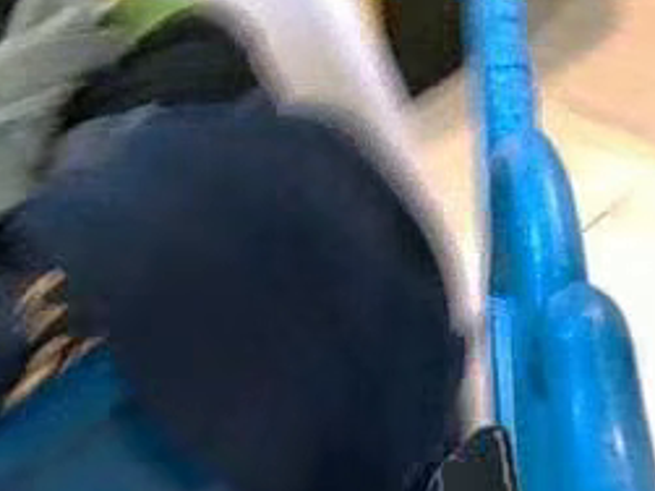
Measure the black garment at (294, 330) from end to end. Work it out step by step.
Physical span ≈ 14.0 cm
Opposite edges: (128, 129), (414, 475)
Span in the image = √((414 - 128)² + (475 - 129)²) = 449 px
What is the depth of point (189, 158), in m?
0.288
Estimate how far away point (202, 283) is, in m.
0.284
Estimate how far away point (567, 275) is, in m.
0.094
